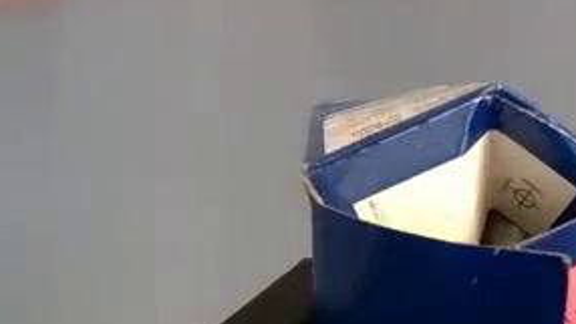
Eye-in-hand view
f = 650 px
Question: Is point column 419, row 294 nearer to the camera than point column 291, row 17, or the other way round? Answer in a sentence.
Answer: That would be point column 419, row 294.

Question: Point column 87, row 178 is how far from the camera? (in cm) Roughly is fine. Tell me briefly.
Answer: 33 centimeters from the camera.

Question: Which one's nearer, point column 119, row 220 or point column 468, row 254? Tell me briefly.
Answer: point column 468, row 254

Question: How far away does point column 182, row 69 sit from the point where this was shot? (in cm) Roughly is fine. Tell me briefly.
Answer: Roughly 33 centimeters from the viewpoint.

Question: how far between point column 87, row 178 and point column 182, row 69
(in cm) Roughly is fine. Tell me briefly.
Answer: Estimated: 7 centimeters.

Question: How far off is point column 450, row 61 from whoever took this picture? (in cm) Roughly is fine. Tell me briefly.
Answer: Maybe 32 centimeters.

